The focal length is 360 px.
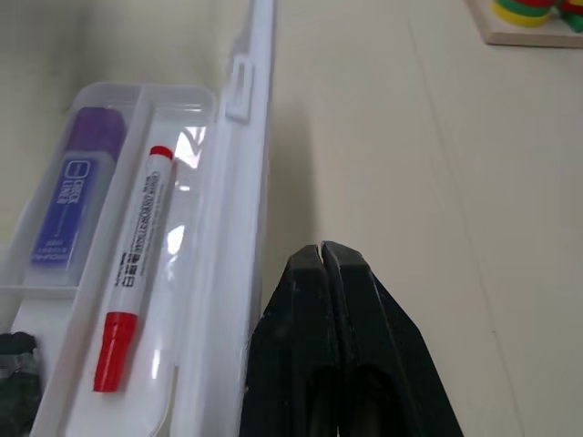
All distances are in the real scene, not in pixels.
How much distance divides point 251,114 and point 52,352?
14.1 centimetres

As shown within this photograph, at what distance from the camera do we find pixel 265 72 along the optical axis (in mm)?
106

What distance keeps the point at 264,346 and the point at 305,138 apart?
19.2 cm

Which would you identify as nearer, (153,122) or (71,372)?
(71,372)

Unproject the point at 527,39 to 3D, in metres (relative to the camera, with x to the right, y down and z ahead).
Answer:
(0.209, -0.156, 0.308)

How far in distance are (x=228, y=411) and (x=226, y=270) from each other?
0.093 feet

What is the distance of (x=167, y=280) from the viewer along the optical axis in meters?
0.175

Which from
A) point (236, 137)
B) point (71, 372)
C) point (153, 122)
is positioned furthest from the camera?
point (153, 122)

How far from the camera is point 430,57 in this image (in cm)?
29.6

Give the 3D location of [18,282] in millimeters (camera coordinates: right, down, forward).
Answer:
(-127, 30, 168)

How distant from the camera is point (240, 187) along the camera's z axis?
0.092 m

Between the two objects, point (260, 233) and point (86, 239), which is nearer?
point (260, 233)

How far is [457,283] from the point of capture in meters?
0.199

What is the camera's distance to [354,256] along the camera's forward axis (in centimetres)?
7.9

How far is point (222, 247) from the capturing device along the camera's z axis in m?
0.084

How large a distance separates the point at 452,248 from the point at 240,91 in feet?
0.536

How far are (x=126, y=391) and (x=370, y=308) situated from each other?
135 millimetres

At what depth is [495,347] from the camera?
18.4 cm

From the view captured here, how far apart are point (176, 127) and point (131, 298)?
108 millimetres

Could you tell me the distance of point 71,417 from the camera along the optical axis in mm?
147

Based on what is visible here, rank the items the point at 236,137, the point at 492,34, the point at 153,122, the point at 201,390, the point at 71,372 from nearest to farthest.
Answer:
the point at 201,390
the point at 236,137
the point at 71,372
the point at 153,122
the point at 492,34

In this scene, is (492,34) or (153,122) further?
(492,34)

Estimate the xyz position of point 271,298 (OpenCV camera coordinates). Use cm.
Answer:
(-0.3, 1.6, 7.2)
